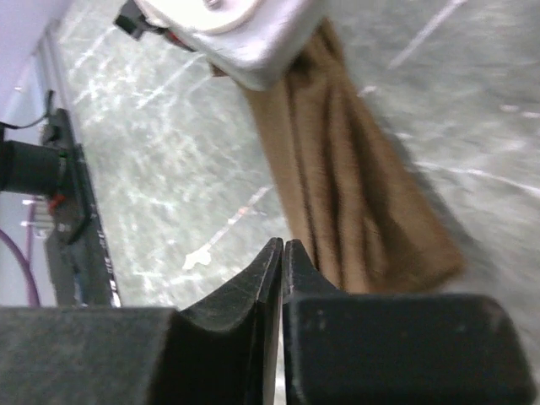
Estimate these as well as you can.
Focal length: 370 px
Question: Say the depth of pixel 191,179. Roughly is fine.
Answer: 13in

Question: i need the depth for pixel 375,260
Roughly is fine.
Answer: 7in

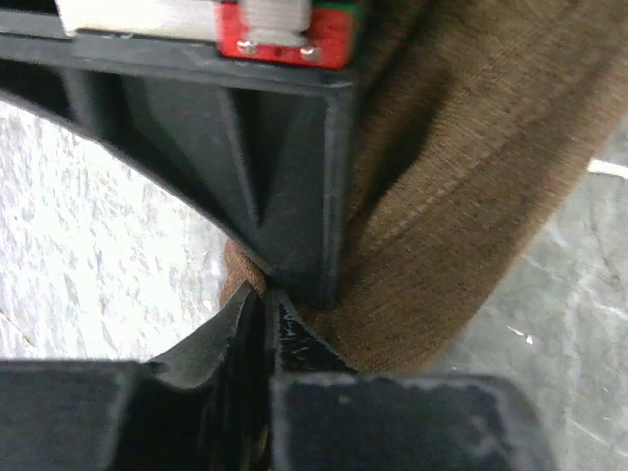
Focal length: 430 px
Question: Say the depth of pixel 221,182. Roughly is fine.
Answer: 4in

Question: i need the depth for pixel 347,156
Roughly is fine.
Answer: 3in

